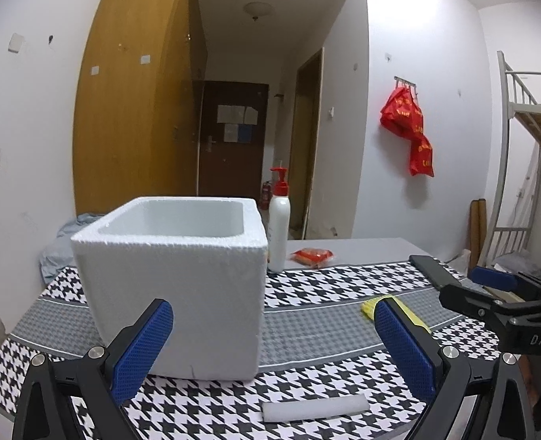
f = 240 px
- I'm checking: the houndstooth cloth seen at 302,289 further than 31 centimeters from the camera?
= Yes
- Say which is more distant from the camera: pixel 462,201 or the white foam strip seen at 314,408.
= pixel 462,201
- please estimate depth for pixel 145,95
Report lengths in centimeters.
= 115.6
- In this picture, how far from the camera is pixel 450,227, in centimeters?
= 171.1
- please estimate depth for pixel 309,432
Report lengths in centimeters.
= 16.1
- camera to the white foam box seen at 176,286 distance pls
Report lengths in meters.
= 0.177
